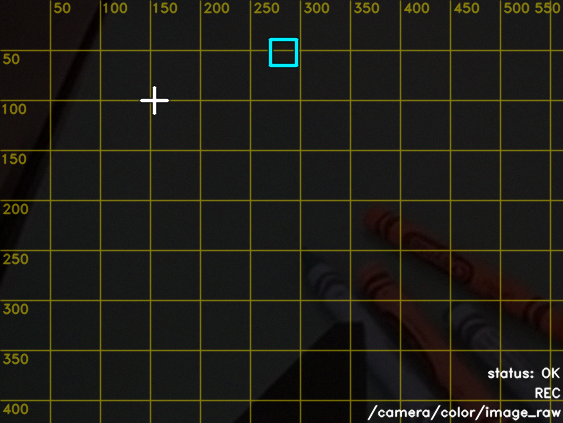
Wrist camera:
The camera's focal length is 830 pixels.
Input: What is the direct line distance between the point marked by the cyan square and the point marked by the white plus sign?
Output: Around 6.0 centimetres.
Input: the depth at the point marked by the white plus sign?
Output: Around 36.0 centimetres.
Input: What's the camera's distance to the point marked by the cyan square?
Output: Around 36.7 centimetres.
